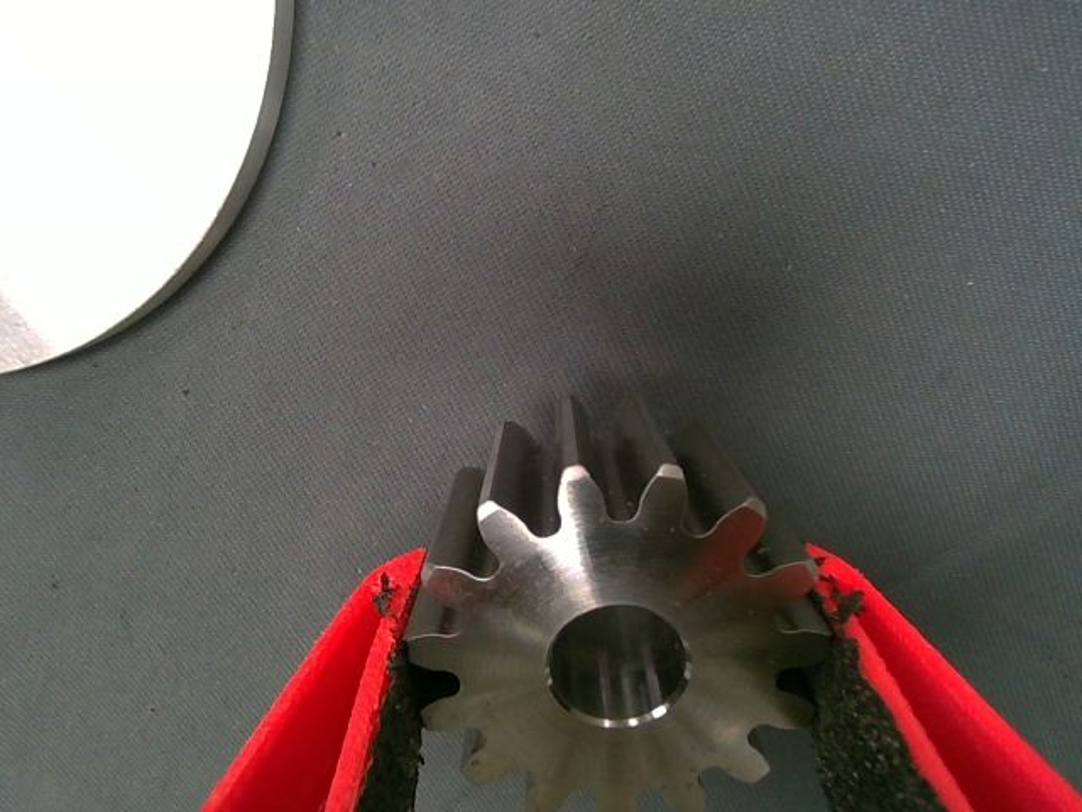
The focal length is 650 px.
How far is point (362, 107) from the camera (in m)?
0.105
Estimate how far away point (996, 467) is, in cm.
12.3
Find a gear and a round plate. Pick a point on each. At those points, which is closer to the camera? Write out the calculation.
Gear: pixel (614, 618), depth: about 7.8 cm
Round plate: pixel (141, 102), depth: about 10.0 cm
Depths: 7.8 < 10.0
Closer to the camera: gear
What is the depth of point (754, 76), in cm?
10.6
